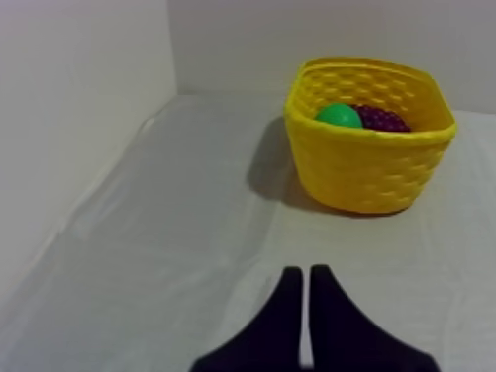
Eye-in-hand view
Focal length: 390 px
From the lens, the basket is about 38.0 cm away.
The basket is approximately 17.6 cm in width.
